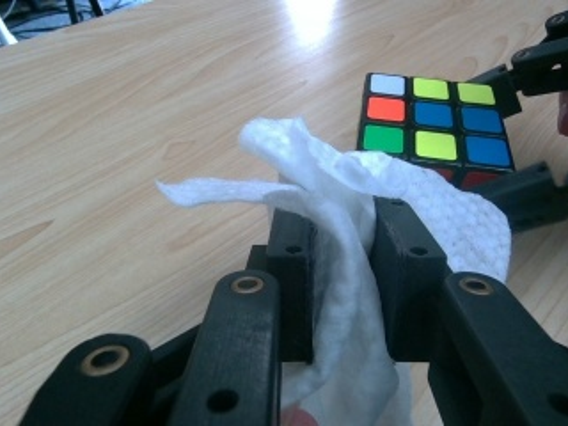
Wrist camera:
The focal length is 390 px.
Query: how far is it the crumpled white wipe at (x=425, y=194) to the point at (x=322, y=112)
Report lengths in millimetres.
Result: 163 mm
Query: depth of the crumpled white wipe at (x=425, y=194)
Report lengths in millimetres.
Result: 92 mm
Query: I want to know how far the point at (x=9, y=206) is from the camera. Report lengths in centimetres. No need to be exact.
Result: 20 cm
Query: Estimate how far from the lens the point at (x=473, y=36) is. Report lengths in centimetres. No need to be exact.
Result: 30 cm
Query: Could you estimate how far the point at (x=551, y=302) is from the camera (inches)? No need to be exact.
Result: 6 in
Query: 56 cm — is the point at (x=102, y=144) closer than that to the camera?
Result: yes
